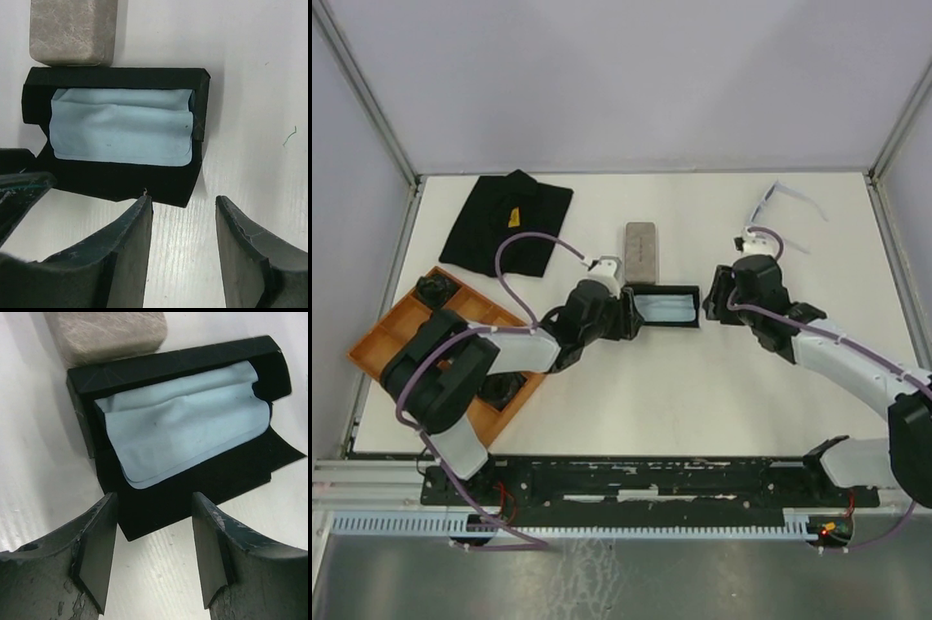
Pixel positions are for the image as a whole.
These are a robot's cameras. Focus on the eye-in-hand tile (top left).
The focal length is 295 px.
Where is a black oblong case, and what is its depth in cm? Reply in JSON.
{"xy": [135, 178], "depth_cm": 24.2}
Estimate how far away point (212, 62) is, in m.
0.23
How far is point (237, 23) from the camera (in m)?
0.23
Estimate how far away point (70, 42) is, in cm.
23.6
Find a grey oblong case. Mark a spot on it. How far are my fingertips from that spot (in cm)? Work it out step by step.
Where the fingertips would meet: at (183, 201), depth ~ 14.9 cm
Grey oblong case: at (73, 24), depth ~ 23.5 cm
Forward = object depth - fingertip depth = 23.5 - 14.9 = 8.6 cm
Right of the fingertips ~ -9.0 cm
Down from the fingertips ~ -13.3 cm
Total distance = sqrt(forward**2 + right**2 + down**2) = sqrt(8.6**2 + (-9.0)**2 + (-13.3)**2) = 18.2 cm
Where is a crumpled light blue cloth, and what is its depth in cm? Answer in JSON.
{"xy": [121, 127], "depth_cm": 25.8}
